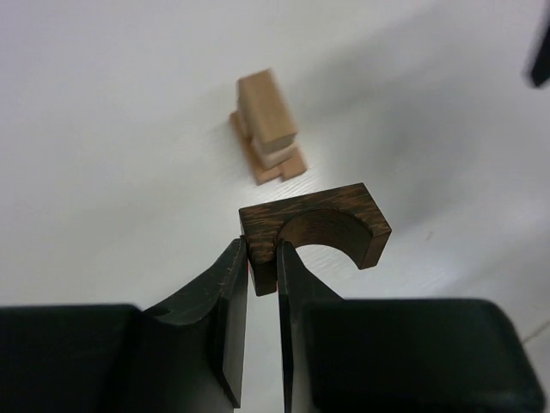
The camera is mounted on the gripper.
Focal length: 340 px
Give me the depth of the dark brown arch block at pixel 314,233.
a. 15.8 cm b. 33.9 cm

a

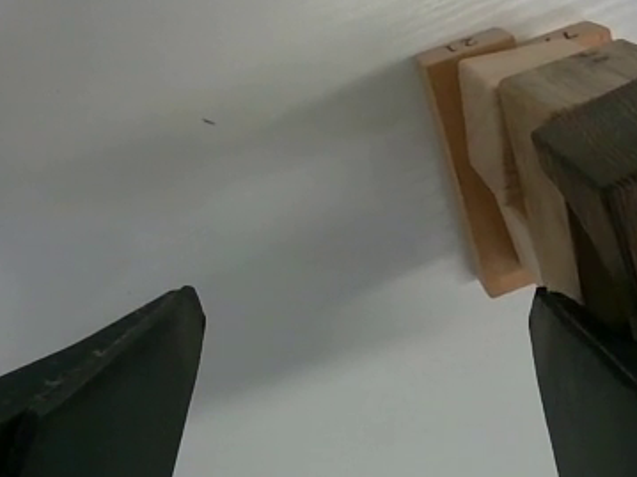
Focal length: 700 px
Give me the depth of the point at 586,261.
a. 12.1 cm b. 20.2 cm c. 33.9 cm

a

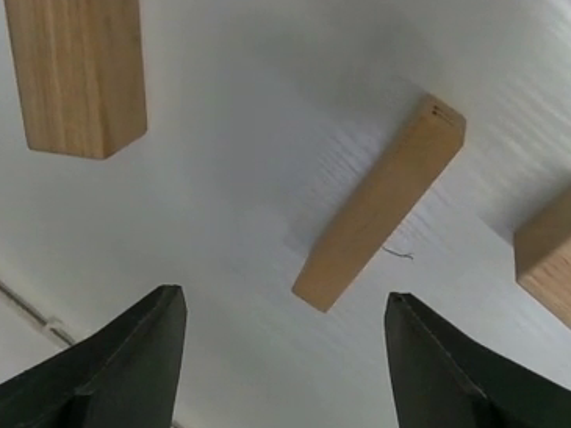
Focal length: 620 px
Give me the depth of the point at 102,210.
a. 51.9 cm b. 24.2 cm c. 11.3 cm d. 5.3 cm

b

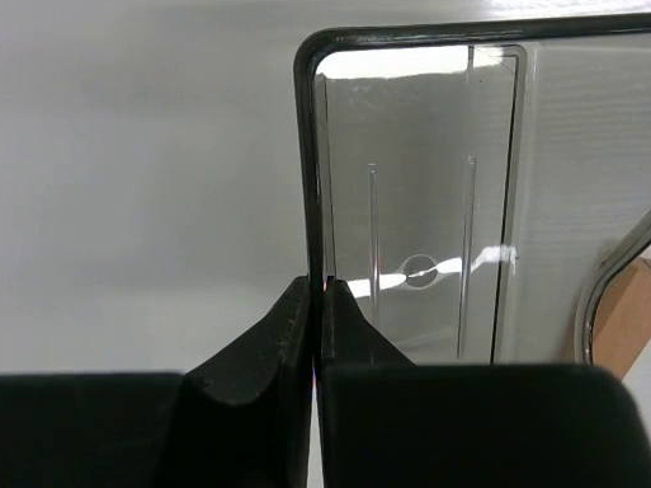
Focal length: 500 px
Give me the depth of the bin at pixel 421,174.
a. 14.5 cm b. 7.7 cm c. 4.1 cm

a

